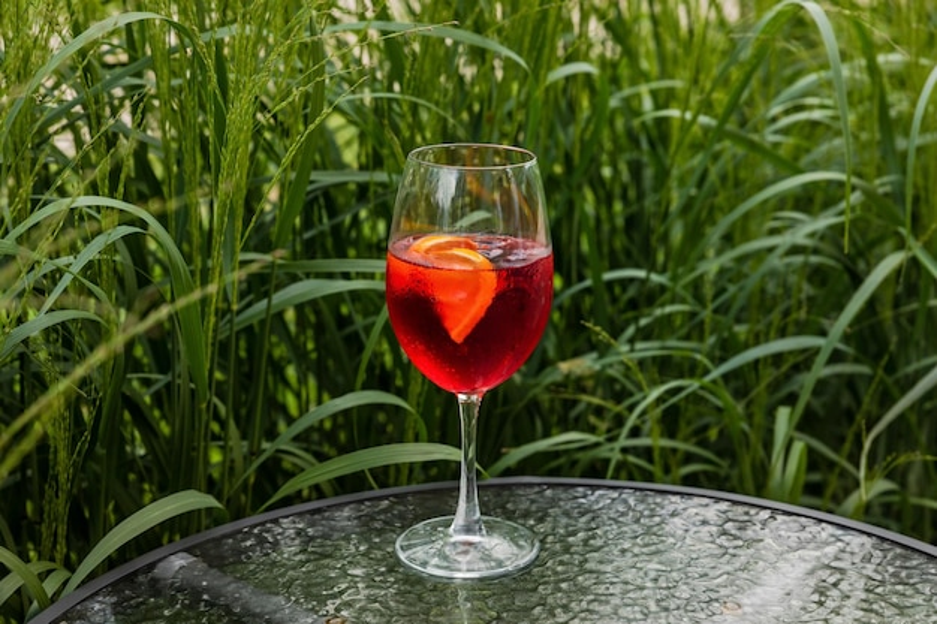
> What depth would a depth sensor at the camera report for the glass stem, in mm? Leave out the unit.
1169
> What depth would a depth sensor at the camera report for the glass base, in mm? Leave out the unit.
1163
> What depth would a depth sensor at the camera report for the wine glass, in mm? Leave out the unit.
1127
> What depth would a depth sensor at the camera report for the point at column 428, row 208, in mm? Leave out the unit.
1131
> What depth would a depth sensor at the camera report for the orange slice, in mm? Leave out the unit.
1114
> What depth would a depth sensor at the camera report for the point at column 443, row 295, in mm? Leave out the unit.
1119
